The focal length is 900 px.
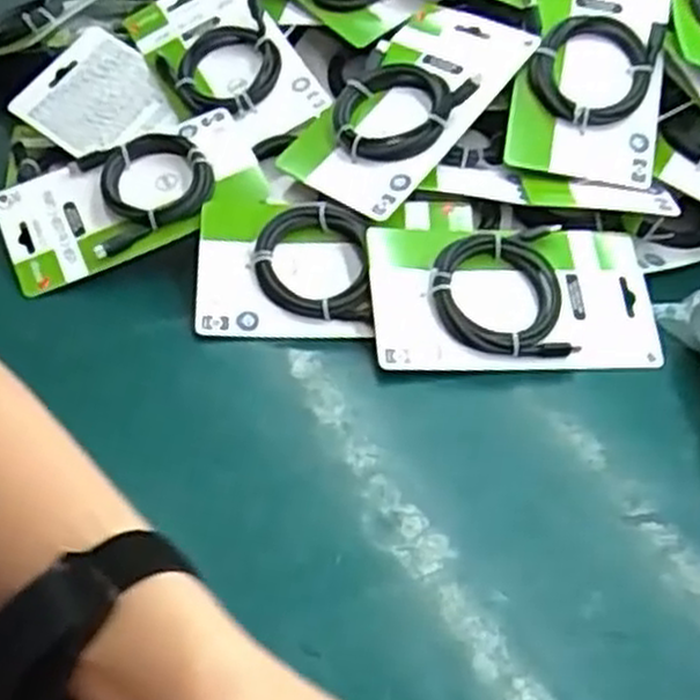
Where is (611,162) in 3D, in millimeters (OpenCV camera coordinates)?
(178, -128, 627)

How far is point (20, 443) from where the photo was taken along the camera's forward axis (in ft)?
1.05

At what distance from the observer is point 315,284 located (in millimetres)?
571

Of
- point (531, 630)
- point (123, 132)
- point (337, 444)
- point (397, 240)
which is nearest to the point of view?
point (531, 630)

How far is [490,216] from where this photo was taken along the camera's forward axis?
62.7cm

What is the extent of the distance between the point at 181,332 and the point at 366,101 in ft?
0.70

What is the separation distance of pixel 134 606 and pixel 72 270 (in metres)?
0.37

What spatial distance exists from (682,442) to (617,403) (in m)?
0.04

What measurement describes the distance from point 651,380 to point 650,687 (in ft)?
0.73

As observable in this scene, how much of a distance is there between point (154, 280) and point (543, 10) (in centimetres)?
34.7

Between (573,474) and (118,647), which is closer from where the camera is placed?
(118,647)

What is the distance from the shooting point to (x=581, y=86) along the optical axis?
635 millimetres

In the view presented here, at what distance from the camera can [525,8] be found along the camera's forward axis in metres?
0.67

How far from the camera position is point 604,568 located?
1.473 feet

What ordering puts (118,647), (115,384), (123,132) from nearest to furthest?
(118,647)
(115,384)
(123,132)

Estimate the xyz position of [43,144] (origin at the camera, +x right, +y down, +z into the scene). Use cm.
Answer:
(-24.3, -16.3, 70.3)

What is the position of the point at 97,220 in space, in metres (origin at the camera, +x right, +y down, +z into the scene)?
(-0.171, -0.088, 0.603)

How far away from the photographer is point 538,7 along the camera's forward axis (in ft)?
2.19

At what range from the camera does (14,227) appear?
604 mm

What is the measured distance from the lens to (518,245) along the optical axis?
1.907 ft

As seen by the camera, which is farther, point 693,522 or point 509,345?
point 509,345

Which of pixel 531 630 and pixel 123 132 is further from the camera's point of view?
pixel 123 132

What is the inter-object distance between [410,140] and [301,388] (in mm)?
191
